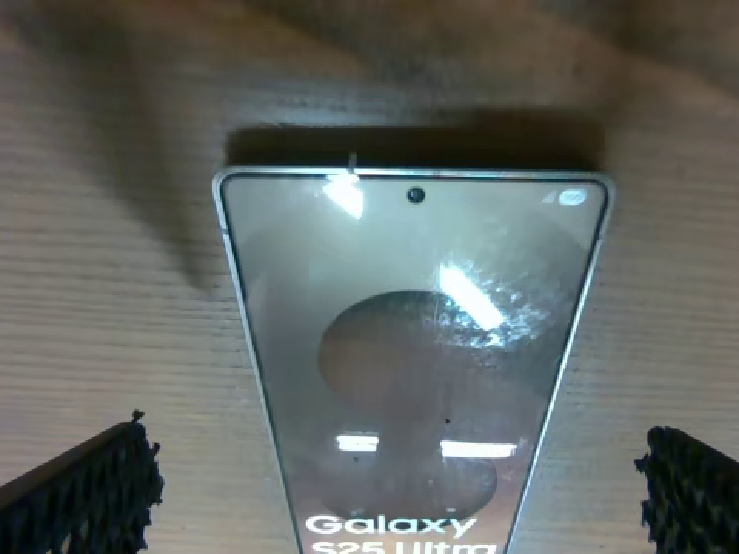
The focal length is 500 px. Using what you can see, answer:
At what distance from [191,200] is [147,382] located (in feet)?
0.197

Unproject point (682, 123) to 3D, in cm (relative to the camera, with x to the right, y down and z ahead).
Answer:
(6.3, -3.1, 9.5)

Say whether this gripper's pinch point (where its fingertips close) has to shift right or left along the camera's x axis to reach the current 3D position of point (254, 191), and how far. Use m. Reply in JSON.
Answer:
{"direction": "left", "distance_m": 0.029}

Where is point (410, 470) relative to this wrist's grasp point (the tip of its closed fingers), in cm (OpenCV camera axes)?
(0.5, 2.4, 5.4)

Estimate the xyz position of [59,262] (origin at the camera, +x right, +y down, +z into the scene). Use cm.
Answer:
(-7.0, -0.3, 11.9)

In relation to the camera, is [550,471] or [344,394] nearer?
[344,394]

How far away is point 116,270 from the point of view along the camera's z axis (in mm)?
120

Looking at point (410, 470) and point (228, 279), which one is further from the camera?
point (410, 470)

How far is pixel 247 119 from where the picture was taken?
9.8 centimetres

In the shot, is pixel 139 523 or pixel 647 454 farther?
pixel 647 454

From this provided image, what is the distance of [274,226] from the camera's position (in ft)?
0.334

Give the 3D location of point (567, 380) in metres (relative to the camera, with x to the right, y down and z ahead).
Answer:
(0.057, 0.030, 0.139)

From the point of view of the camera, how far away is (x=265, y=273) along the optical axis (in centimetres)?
10.9

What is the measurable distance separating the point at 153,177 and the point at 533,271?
3.21 inches

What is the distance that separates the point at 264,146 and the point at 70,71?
36 mm

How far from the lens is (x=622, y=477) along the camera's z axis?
16.7 cm

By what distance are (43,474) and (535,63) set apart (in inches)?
4.11

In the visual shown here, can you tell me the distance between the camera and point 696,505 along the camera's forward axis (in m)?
0.077

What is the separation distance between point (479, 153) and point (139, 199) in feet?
0.234

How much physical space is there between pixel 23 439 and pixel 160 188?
102 mm

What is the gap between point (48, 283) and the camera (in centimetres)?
12.2

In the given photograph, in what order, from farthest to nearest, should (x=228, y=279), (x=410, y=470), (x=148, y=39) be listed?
(x=410, y=470) → (x=228, y=279) → (x=148, y=39)

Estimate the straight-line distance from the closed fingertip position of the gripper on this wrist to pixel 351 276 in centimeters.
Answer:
3.8

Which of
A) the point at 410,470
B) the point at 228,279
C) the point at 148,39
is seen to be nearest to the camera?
the point at 148,39

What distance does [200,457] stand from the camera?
0.161 m

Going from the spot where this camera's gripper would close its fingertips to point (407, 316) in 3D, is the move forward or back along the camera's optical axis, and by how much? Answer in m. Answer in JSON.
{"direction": "forward", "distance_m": 0.019}

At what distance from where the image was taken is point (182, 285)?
0.122m
